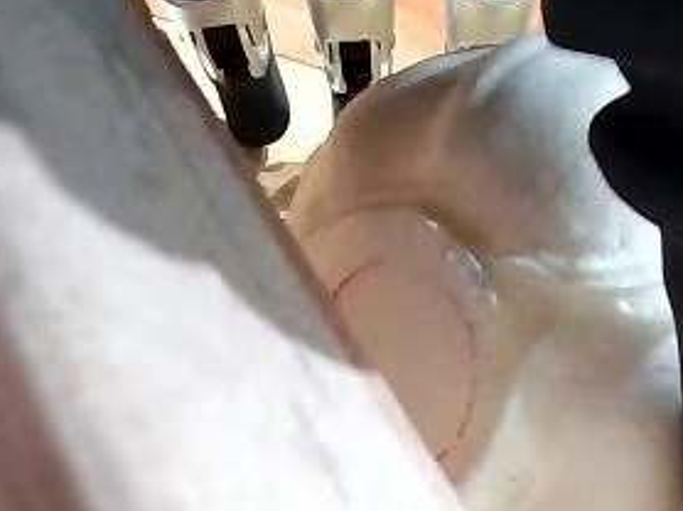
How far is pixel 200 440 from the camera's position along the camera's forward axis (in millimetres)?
53

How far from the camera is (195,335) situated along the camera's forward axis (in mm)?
58

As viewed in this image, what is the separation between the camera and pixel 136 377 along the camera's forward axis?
5.5 cm

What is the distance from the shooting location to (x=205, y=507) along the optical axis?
0.164 ft

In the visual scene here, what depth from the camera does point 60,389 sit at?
5.3 centimetres

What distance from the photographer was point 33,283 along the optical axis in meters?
0.057

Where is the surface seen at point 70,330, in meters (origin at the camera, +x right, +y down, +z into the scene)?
(-0.019, 0.006, 0.055)

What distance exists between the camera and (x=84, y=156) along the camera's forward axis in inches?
2.57

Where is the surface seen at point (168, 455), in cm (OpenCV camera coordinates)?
(-1.2, 1.4, 5.2)

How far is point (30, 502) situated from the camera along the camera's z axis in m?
0.052

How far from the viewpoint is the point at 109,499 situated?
0.050 metres
